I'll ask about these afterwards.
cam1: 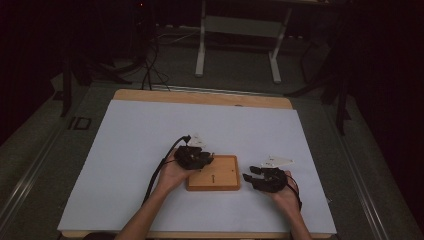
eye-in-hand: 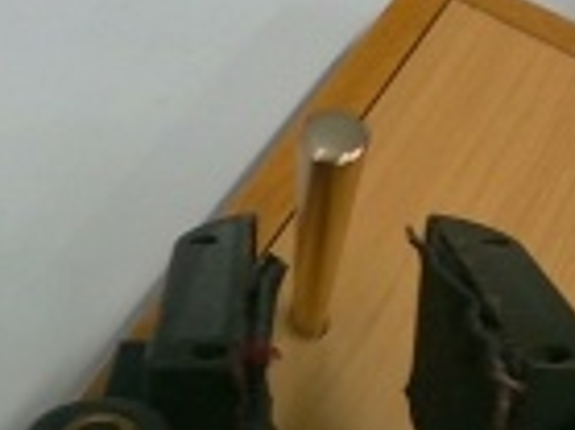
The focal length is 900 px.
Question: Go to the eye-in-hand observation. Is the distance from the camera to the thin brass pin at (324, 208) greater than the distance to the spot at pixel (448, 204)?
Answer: nope

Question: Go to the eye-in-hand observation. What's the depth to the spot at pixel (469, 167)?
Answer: about 0.152 meters

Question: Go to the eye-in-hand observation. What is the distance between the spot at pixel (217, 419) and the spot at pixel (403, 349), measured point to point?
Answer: about 0.062 meters

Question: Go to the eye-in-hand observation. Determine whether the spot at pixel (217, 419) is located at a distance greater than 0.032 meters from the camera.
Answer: yep

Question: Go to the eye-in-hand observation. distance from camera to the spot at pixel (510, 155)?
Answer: about 0.155 meters

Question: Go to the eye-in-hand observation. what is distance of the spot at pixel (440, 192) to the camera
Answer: about 0.149 meters

